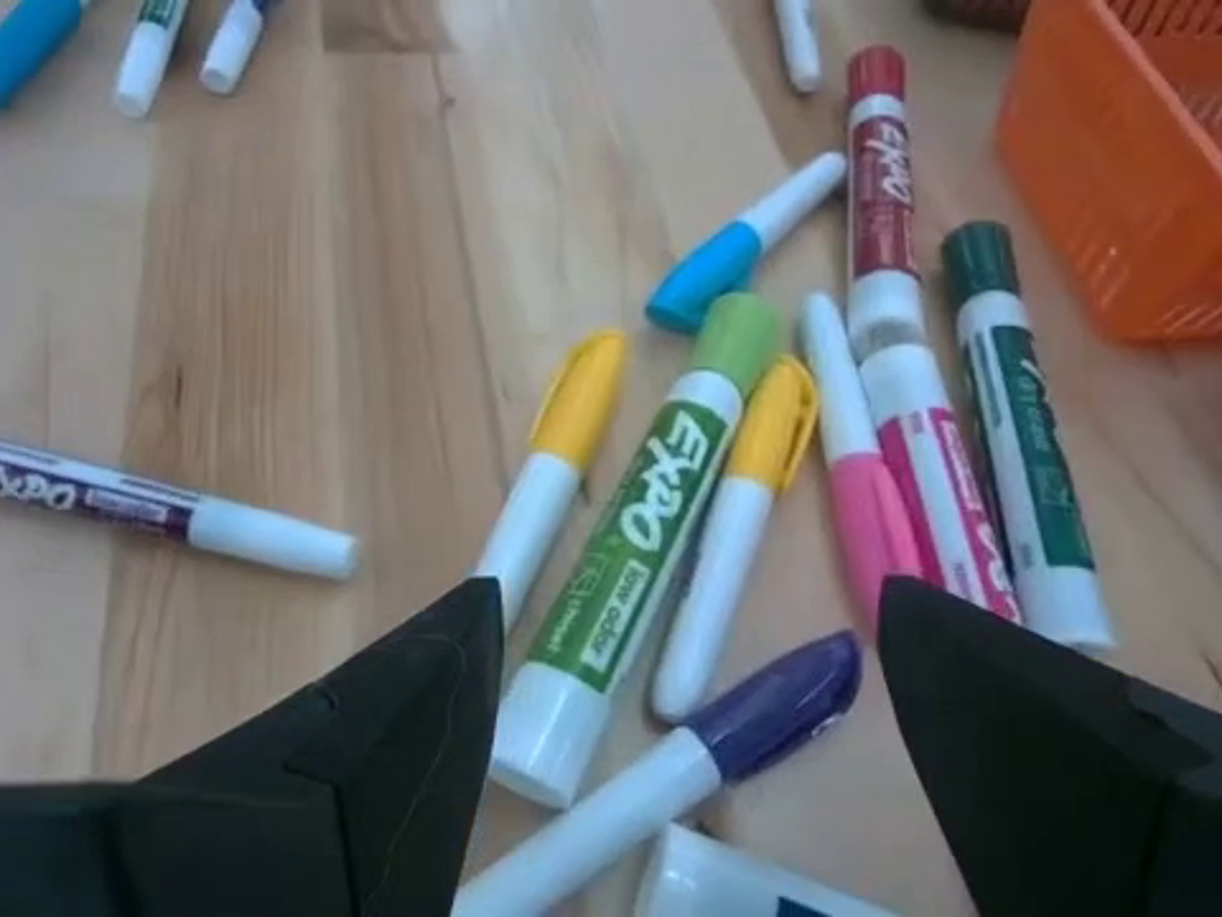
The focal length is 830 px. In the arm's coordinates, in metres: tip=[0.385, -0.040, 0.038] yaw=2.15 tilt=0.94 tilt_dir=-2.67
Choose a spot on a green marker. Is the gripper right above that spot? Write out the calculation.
Green marker: pixel (599, 620)
Where the gripper would land: (624, 713)
Gap right in the picture ~ -0.007 m
Gap up in the picture ~ 0.011 m
Picture right, in the arm's axes = (cos(yaw), sin(yaw)) = (cos(2.15), sin(2.15)) = (-0.547, 0.837)
Picture up, in the arm's axes = (-sin(yaw), cos(yaw)) = (-0.837, -0.547)
Move = gap right * picture right + gap up * picture up = -0.007 * (-0.547, 0.837) + 0.011 * (-0.837, -0.547) = (-0.005, -0.012) m
Goal = tip + move = (0.385, -0.040) + (-0.005, -0.012) = (0.380, -0.052) m
Distance to move = sqrt((-0.005)**2 + (-0.012)**2) = 0.013 m
Lined up (within 0.02 m)? 0.013 < 0.02, so yes
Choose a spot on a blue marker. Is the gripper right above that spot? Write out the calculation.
Blue marker: pixel (714, 271)
Where the gripper would land: (624, 713)
Gap right in the picture ~ 0.021 m
Gap up in the picture ~ 0.105 m
Picture right, in the arm's axes = (cos(yaw), sin(yaw)) = (cos(2.15), sin(2.15)) = (-0.547, 0.837)
Picture up, in the arm's axes = (-sin(yaw), cos(yaw)) = (-0.837, -0.547)
Move = gap right * picture right + gap up * picture up = 0.021 * (-0.547, 0.837) + 0.105 * (-0.837, -0.547) = (-0.099, -0.040) m
Goal = tip + move = (0.385, -0.040) + (-0.099, -0.040) = (0.286, -0.080) m
Distance to move = sqrt((-0.099)**2 + (-0.040)**2) = 0.107 m
Lined up (within 0.02 m)? 0.107 >= 0.02, so no
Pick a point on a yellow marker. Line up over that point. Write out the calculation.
Yellow marker: pixel (576, 408)
Where the gripper would land: (624, 713)
Gap right in the picture ~ -0.011 m
Gap up in the picture ~ 0.061 m
Picture right, in the arm's axes = (cos(yaw), sin(yaw)) = (cos(2.15), sin(2.15)) = (-0.547, 0.837)
Picture up, in the arm's axes = (-sin(yaw), cos(yaw)) = (-0.837, -0.547)
Move = gap right * picture right + gap up * picture up = -0.011 * (-0.547, 0.837) + 0.061 * (-0.837, -0.547) = (-0.045, -0.043) m
Goal = tip + move = (0.385, -0.040) + (-0.045, -0.043) = (0.340, -0.083) m
Distance to move = sqrt((-0.045)**2 + (-0.043)**2) = 0.062 m
Lined up to begin with (within 0.02 m)? 0.062 >= 0.02, so no
